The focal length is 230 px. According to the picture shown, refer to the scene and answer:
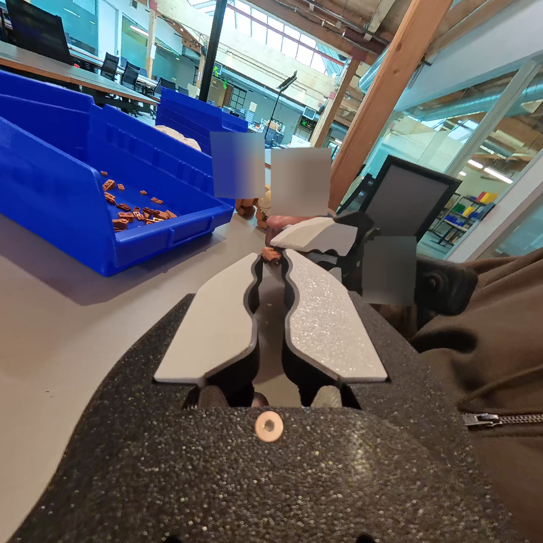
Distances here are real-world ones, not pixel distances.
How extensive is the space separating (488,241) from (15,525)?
2492 millimetres

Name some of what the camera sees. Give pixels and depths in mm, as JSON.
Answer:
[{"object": "black-framed board", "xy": [411, 200], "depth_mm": 811}, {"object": "small brown brick", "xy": [271, 253], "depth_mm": 146}, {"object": "grey table", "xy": [88, 323], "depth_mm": 174}, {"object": "blue bin", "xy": [164, 235], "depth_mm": 231}]

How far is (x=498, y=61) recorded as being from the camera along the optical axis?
2.431m

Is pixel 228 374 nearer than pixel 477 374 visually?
Yes

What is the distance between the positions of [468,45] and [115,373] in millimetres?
5182

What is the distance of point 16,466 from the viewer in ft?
0.350

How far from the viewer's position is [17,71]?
56.41 inches

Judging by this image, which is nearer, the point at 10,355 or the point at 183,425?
the point at 183,425

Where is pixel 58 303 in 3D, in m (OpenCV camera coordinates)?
(-0.165, 0.025, 0.177)

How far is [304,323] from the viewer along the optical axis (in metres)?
0.080

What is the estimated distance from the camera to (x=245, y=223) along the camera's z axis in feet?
1.507

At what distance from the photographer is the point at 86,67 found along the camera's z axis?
3944mm

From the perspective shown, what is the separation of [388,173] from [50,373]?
0.975 metres

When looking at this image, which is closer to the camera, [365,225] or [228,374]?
[228,374]

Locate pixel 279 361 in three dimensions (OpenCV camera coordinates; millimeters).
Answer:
(7, 84, 214)

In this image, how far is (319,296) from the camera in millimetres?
92

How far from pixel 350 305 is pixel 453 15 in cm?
582.7

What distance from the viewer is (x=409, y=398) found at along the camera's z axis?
0.058 meters
